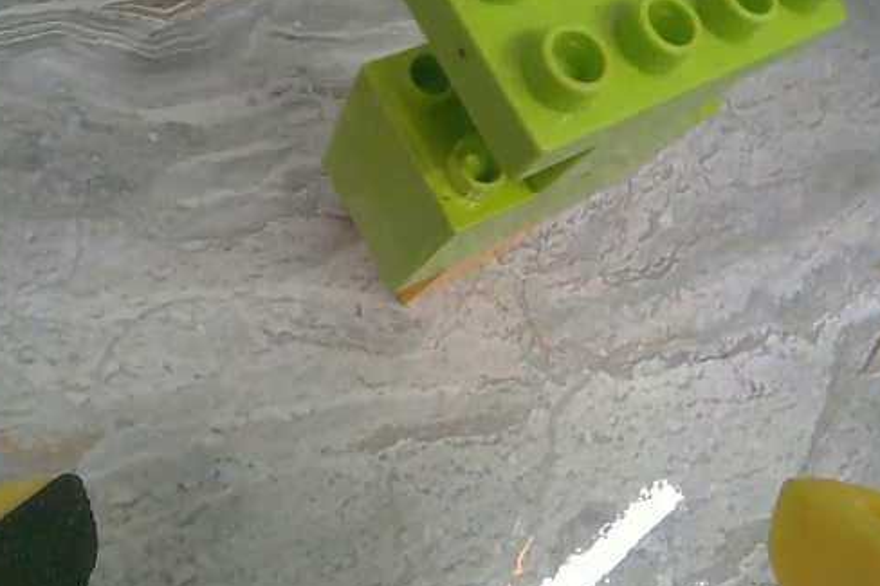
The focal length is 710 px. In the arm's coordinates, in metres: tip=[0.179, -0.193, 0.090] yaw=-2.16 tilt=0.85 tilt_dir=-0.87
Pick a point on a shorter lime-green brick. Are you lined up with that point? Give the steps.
Shorter lime-green brick: at (408, 161)
Where the gripper would land if it went straight down: (326, 520)
Gap right in the image ≈ -0.002 m
Gap up in the image ≈ 0.053 m
Image right, in the arm's axes = (cos(yaw), sin(yaw)) = (cos(-2.16), sin(-2.16)) = (-0.556, -0.831)
Image up, in the arm's axes = (-sin(yaw), cos(yaw)) = (0.831, -0.556)
Move = gap right × image right + gap up × image up = -0.002 × (-0.556, -0.831) + 0.053 × (0.831, -0.556) = (0.045, -0.028) m
Target = tip + move = (0.179, -0.193) + (0.045, -0.028) = (0.224, -0.221) m
Distance to move = √(0.045² + (-0.028)²) = 0.053 m
Lined up (within 0.02 m)? 0.053 ≥ 0.02, so no
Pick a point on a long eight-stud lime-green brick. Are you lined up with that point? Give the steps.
Long eight-stud lime-green brick: at (624, 9)
Where the gripper would land if it went straight down: (326, 520)
Gap right in the image ≈ 0.020 m
Gap up in the image ≈ 0.062 m
Image right, in the arm's axes = (cos(yaw), sin(yaw)) = (cos(-2.16), sin(-2.16)) = (-0.556, -0.831)
Image up, in the arm's axes = (-sin(yaw), cos(yaw)) = (0.831, -0.556)
Move = gap right × image right + gap up × image up = 0.020 × (-0.556, -0.831) + 0.062 × (0.831, -0.556) = (0.040, -0.051) m
Target = tip + move = (0.179, -0.193) + (0.040, -0.051) = (0.219, -0.244) m
Distance to move = √(0.040² + (-0.051)²) = 0.065 m
Lined up (within 0.02 m)? 0.065 ≥ 0.02, so no
